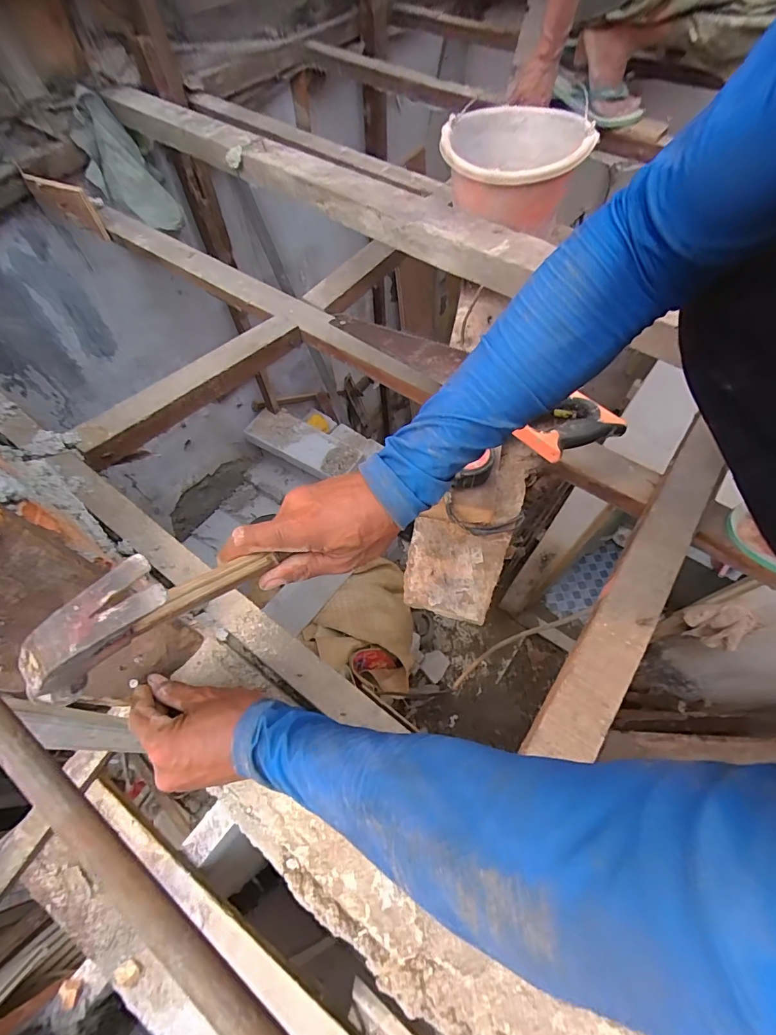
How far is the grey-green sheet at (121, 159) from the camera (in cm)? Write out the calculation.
Opposite edges: (77, 88), (177, 232)
Actual size ~ 48.6 cm
Size in the image = sqrt((177 - 77)**2 + (232 - 88)**2) = 175 px
Focal length ~ 430 px
Depth = focal length * actual size / size in the image = 430 * 48.6 / 175 = 119.4 cm
